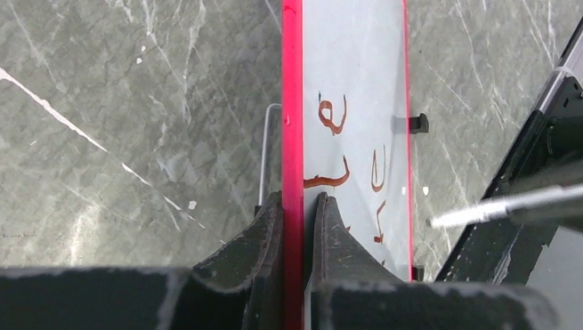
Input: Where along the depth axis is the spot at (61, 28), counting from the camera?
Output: ~11.4 inches
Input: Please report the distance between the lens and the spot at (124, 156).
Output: ~11.9 inches
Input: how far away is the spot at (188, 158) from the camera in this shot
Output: ~12.6 inches
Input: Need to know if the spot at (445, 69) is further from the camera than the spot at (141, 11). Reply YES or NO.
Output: YES
